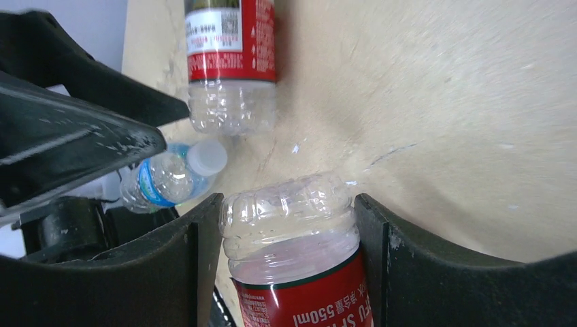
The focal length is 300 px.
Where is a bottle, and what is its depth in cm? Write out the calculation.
Position in the image: (289, 231)
Endpoints: (229, 269), (358, 247)
Size in the image = sqrt((358 - 229)^2 + (269 - 247)^2) = 131 px
True size: about 5.3 cm
Distance = focal length * true size / size in the image = 300 * 5.3 / 131 = 12.1 cm
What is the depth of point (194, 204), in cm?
36.8
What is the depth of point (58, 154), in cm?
15.0
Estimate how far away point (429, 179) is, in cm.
15.5
